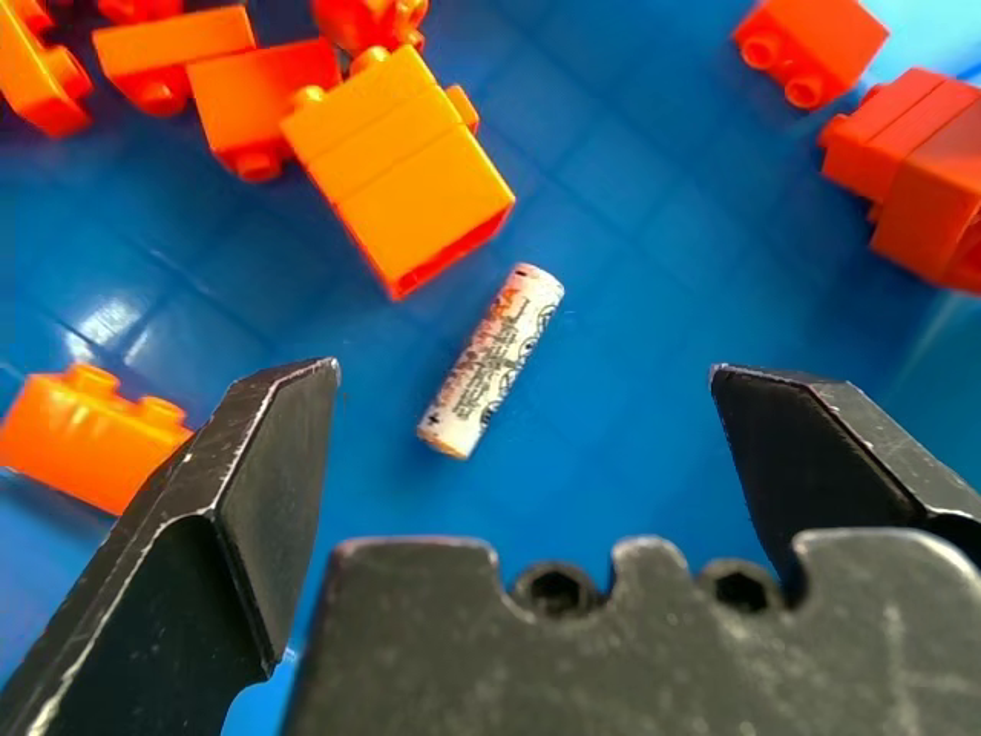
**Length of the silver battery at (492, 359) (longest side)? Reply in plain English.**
The physical length of the silver battery at (492, 359) comes to roughly 0.05 metres.

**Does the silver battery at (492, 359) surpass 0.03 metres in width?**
nope

